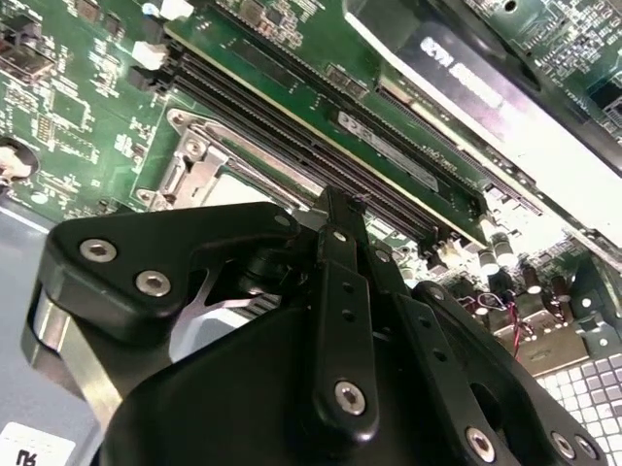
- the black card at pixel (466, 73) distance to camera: 0.070 m
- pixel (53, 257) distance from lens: 0.067 m
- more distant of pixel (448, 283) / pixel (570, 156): pixel (448, 283)
